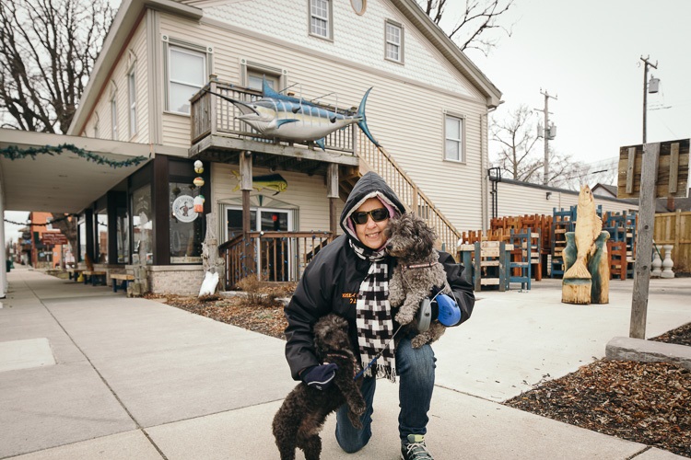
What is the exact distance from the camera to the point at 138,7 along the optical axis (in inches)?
385

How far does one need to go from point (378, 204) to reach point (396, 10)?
1417 centimetres

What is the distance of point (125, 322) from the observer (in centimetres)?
621

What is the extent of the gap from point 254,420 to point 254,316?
391cm

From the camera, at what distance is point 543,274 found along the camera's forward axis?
13180 millimetres

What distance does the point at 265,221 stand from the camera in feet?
37.8

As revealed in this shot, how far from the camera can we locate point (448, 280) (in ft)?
7.16

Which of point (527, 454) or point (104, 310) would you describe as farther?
point (104, 310)

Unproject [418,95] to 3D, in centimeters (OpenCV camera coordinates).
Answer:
(246, -454, 1459)

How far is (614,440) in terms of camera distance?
2312 mm

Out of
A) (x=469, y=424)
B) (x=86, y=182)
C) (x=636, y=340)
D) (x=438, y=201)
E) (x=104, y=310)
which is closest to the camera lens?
(x=469, y=424)

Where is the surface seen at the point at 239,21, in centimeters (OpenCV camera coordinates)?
(-272, -533, 1107)

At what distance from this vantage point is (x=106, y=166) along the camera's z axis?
34.0 ft

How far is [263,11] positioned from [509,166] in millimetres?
32254

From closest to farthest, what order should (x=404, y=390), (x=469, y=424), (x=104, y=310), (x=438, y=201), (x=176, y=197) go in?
1. (x=404, y=390)
2. (x=469, y=424)
3. (x=104, y=310)
4. (x=176, y=197)
5. (x=438, y=201)

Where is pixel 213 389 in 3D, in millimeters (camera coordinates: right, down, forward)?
(-984, 1190, 3227)

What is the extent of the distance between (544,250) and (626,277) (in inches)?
94.3

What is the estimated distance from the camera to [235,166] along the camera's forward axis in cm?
1073

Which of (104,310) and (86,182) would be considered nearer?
(104,310)

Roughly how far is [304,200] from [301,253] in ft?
4.90

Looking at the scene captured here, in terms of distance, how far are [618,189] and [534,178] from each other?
40399 mm

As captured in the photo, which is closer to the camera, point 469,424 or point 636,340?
point 469,424

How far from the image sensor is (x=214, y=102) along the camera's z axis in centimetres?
890
